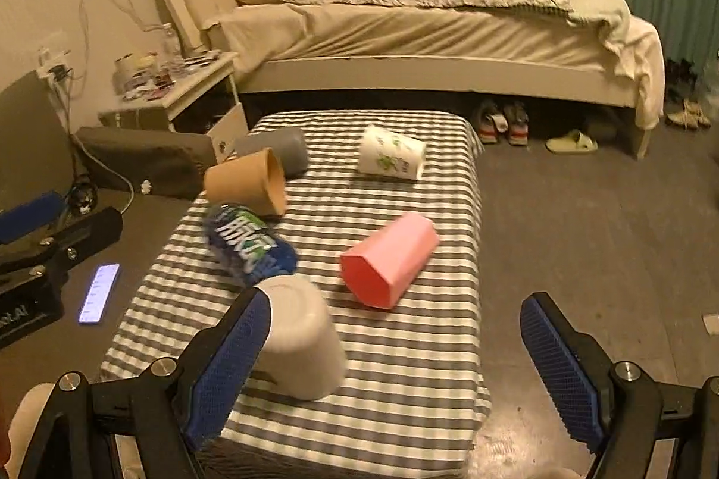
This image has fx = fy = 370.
measured depth of the white printed cup at (391, 153) - 18.5 inches.
measured depth of the tan cup at (249, 181) - 15.9 inches.
measured depth of the pink faceted cup at (388, 259) - 12.7 inches.
measured depth of the blue-labelled bottle - 12.8 inches.
the white printed cup at (391, 153) maximum length - 3.4 inches.
the pink faceted cup at (388, 259) physical width - 2.4 inches.
measured distance the blue-labelled bottle at (249, 250) to the pink faceted cup at (388, 259) - 5.2 inches.
width of the white printed cup at (391, 153) in scene - 2.4 inches.
